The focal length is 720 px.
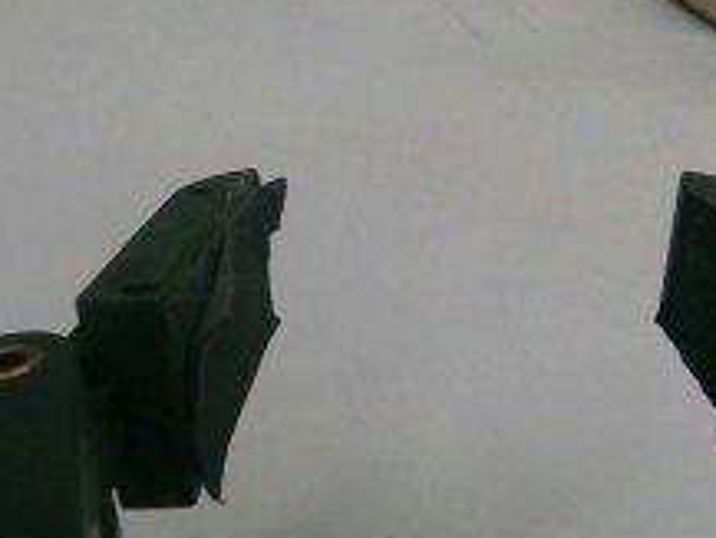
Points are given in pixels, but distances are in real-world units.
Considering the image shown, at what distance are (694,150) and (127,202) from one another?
0.201 m

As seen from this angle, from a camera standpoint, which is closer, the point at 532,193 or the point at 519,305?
the point at 519,305

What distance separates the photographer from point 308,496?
5.92 inches

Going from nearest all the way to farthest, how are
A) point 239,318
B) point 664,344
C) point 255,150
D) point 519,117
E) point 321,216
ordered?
1. point 239,318
2. point 664,344
3. point 321,216
4. point 255,150
5. point 519,117

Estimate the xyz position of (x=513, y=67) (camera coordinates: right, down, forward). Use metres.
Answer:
(0.066, -0.085, 0.297)

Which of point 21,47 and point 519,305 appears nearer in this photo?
point 519,305

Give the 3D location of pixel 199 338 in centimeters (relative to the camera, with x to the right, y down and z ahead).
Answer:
(-1.8, 0.8, 8.4)

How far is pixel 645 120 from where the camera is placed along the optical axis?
0.894ft

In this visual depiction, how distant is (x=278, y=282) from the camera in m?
0.196

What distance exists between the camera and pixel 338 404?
0.168m

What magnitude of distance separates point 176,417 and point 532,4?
12.69 inches

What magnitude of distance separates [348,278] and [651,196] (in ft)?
0.371

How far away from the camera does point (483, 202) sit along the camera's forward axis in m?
0.227

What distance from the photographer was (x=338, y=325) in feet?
0.610

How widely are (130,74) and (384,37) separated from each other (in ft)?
0.347

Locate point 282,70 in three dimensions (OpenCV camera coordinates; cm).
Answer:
(-2.8, -7.7, 28.0)

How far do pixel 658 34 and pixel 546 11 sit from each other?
2.18 inches

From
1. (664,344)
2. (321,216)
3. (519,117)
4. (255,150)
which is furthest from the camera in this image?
(519,117)

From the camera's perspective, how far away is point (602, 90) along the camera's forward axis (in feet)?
0.944

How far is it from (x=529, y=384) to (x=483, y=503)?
36mm

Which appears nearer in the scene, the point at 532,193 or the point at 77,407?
the point at 77,407

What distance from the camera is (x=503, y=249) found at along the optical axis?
0.695 ft

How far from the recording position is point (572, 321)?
191mm
